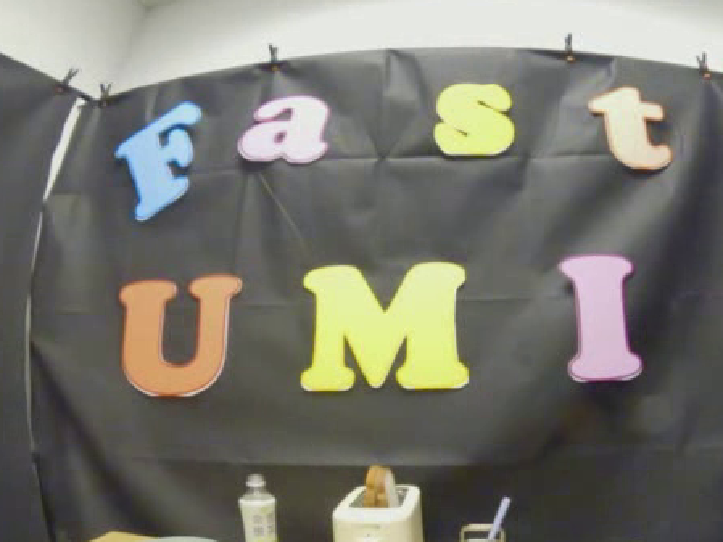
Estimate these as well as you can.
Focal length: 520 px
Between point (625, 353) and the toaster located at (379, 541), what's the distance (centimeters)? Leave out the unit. 66.0
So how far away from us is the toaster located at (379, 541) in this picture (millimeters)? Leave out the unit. 628
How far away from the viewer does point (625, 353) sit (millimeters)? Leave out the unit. 946
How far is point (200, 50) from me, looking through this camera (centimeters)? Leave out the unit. 153.8
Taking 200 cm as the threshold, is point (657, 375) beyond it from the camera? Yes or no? No.
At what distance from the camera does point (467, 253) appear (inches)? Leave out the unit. 42.7
